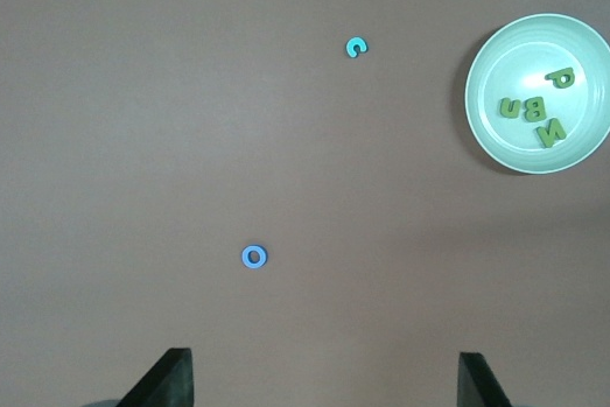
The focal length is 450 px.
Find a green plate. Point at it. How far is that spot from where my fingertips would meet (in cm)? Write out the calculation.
Where the fingertips would meet: at (326, 374), depth ~ 16.4 cm
Green plate: at (544, 78), depth ~ 58.3 cm
Ahead = object depth - fingertip depth = 58.3 - 16.4 = 41.9 cm
Right of the fingertips ~ 25.6 cm
Down from the fingertips ~ -22.4 cm
Distance = sqrt(ahead**2 + right**2 + down**2) = sqrt(41.9**2 + 25.6**2 + (-22.4)**2) = 54.0 cm
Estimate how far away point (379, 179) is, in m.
0.61
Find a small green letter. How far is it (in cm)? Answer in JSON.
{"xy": [554, 133], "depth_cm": 59.0}
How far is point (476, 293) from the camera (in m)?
0.63
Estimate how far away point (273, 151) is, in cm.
60.5
